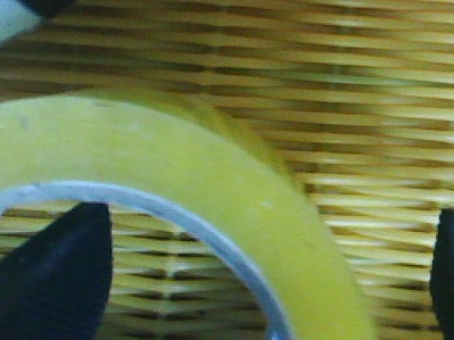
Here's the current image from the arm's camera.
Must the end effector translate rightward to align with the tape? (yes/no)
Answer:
no
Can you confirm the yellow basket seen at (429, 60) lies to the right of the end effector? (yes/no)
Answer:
yes
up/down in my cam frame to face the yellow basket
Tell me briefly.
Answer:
Nudge it up.
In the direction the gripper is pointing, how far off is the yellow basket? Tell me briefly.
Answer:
52 mm more.
